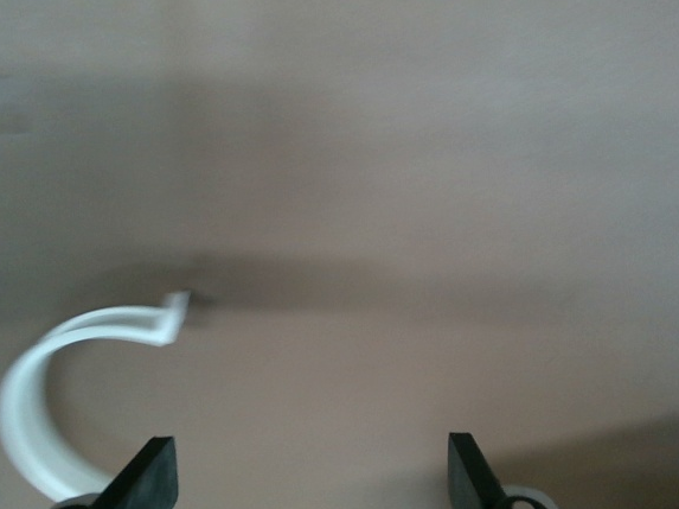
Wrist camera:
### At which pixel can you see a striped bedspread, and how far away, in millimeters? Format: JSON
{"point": null, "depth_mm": null}

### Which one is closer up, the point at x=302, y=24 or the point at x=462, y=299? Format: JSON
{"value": "point at x=302, y=24"}

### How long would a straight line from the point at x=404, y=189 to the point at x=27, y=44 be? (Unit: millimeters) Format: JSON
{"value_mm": 213}

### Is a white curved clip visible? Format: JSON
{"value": true}

